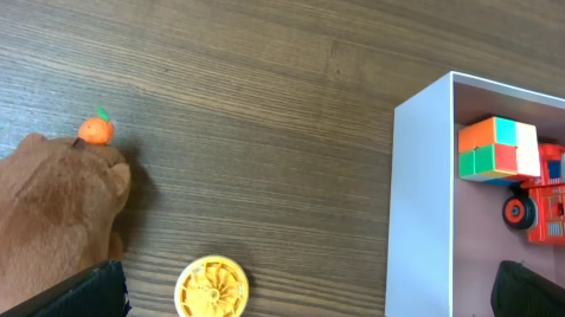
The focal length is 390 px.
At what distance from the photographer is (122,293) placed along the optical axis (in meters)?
0.10

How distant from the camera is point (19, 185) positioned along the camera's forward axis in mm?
218

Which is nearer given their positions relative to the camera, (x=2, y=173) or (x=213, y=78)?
(x=2, y=173)

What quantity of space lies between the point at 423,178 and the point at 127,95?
0.807ft

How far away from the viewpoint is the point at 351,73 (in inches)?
14.46

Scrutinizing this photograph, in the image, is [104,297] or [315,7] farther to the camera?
[315,7]

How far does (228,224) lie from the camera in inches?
12.41

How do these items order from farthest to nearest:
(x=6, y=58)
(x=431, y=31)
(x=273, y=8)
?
(x=431, y=31)
(x=273, y=8)
(x=6, y=58)

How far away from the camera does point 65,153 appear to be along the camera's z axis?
24.1 cm

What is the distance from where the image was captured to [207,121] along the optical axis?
329 mm

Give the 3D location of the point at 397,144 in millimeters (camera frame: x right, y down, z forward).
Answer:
(107, -13, 349)

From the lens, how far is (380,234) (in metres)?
0.34

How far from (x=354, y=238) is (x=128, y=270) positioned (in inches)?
7.12

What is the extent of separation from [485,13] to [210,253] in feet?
1.29

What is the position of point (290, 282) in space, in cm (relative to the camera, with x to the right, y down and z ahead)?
(0.7, 10.0, 31.6)

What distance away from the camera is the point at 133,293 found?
29.2 centimetres

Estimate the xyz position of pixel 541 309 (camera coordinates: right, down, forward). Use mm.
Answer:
(51, 30, 73)

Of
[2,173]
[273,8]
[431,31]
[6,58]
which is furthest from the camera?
[431,31]

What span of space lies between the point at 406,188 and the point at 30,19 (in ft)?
1.10

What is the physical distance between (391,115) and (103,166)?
0.824 ft

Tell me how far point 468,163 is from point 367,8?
18.6cm

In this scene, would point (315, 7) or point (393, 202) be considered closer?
point (393, 202)

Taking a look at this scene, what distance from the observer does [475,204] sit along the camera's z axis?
1.198 ft
